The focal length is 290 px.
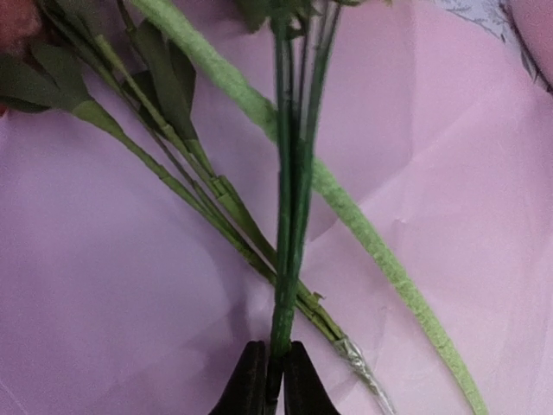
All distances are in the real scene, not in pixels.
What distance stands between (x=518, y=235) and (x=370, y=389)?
116 mm

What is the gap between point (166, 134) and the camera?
8.4 cm

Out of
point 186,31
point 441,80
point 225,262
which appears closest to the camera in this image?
point 186,31

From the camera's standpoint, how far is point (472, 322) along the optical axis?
112 mm

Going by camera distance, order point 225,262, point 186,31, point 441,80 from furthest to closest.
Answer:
point 441,80, point 225,262, point 186,31

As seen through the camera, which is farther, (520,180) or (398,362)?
(520,180)

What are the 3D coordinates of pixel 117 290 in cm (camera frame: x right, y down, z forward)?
(-5.2, 2.9, 8.6)

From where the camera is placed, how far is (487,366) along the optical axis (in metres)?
0.114

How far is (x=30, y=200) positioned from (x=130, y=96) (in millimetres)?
53

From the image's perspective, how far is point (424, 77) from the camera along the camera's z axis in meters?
0.117

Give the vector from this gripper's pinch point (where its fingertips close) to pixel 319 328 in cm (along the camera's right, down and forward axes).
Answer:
(1.6, -0.8, 0.3)

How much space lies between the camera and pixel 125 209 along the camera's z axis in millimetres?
90

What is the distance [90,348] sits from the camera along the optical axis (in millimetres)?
82

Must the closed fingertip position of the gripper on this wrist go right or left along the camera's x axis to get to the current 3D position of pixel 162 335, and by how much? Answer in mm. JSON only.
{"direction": "left", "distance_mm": 38}

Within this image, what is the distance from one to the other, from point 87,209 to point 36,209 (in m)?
0.022

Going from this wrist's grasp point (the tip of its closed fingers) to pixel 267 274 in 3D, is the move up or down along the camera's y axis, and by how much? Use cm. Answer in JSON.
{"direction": "up", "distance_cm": 2.9}

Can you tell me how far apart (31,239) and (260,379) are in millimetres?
92

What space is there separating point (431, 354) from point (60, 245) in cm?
15.6

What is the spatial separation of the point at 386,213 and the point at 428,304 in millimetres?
45

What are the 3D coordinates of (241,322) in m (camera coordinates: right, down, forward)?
(-0.011, 0.040, 0.094)

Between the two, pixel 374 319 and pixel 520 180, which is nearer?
pixel 374 319

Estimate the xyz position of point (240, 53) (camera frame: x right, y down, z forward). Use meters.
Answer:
(-0.013, -0.058, 0.103)

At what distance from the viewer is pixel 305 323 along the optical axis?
0.097m

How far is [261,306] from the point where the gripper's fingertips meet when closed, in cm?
1.8

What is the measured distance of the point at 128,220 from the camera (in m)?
0.089

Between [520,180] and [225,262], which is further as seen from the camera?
[520,180]

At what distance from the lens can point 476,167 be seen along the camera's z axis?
0.391 feet
